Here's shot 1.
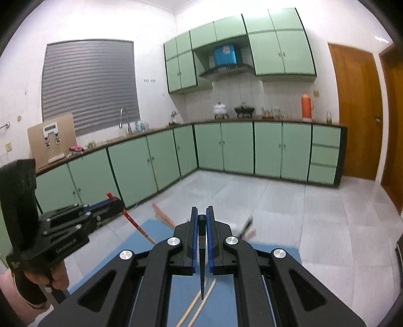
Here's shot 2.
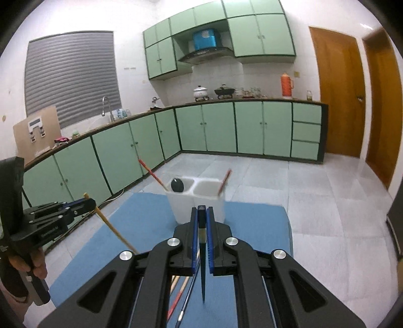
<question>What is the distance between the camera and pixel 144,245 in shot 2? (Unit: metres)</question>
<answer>0.37</answer>
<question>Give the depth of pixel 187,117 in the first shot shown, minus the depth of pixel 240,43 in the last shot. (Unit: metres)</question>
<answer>1.58</answer>
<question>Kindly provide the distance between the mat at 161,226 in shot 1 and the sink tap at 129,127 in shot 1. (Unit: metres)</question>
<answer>1.72</answer>
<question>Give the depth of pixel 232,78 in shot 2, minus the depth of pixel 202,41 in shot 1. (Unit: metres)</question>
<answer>0.39</answer>
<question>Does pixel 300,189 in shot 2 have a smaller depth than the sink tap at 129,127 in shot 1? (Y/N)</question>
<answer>Y</answer>
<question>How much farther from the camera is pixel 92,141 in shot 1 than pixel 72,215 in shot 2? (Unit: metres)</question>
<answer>1.34</answer>
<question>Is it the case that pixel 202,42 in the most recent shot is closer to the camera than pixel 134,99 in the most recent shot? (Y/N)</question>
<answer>Y</answer>
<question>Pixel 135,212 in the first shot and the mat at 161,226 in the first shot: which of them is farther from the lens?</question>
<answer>pixel 135,212 in the first shot</answer>
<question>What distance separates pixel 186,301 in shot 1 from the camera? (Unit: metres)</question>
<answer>0.28</answer>
